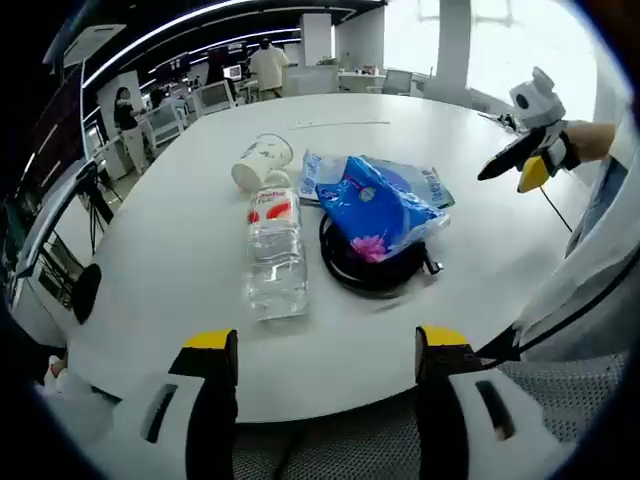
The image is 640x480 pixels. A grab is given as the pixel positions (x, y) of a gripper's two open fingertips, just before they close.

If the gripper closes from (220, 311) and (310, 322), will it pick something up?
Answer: No

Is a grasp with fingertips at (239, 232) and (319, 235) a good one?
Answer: Yes

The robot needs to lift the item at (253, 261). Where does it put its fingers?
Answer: [[240, 250], [316, 243]]

